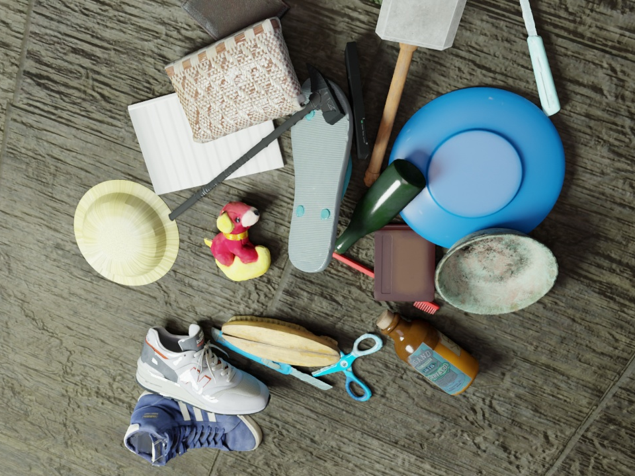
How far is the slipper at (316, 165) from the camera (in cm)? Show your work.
Edges: (329, 80), (325, 267)
Actual size across the line of sight ≈ 25.6 cm
Size in pixels = √((329 - 325)² + (267 - 80)²) = 187 px
Focal length ≈ 610 px
Distance from the camera = focal length × actual size / size in pixels = 610 × 25.6 / 187 = 83.5 cm
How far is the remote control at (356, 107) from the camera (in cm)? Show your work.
Edges: (349, 42), (364, 159)
Actual size across the line of sight ≈ 15.5 cm
Size in pixels = √((364 - 349)² + (159 - 42)²) = 118 px
Distance from the camera = focal length × actual size / size in pixels = 610 × 15.5 / 118 = 80.1 cm
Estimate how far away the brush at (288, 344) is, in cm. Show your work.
Edges: (221, 327), (340, 356)
Actual size across the line of sight ≈ 19.6 cm
Size in pixels = √((340 - 221)² + (356 - 327)²) = 122 px
Distance from the camera = focal length × actual size / size in pixels = 610 × 19.6 / 122 = 98.0 cm
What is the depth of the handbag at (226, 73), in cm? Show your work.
Edges: (181, 106), (290, 60)
Actual size across the line of sight ≈ 16.1 cm
Size in pixels = √((290 - 181)² + (106 - 60)²) = 118 px
Distance from the camera = focal length × actual size / size in pixels = 610 × 16.1 / 118 = 83.2 cm
